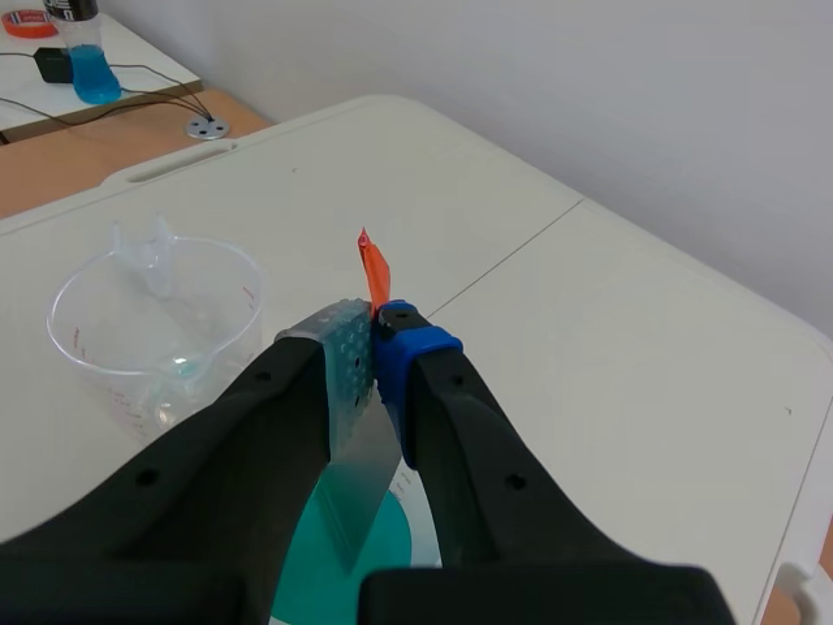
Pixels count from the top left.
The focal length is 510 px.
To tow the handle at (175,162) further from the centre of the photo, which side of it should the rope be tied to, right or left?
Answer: left
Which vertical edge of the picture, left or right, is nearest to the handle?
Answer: left
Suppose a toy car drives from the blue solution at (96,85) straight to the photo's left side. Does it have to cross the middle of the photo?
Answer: no
